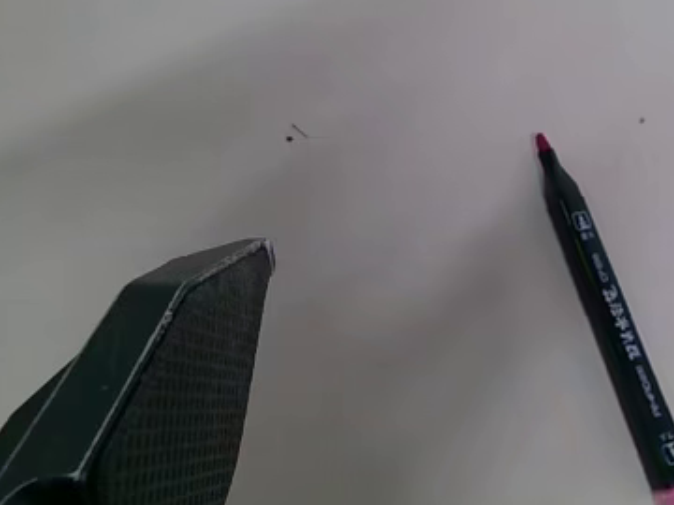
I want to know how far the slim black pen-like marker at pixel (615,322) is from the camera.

20.1 centimetres

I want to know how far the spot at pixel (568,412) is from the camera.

20.0 centimetres

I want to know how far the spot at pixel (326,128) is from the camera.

21.7 centimetres

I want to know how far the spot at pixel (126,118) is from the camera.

20.4 centimetres

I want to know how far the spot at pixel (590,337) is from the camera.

21.1 centimetres

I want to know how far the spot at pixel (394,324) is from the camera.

19.6 centimetres

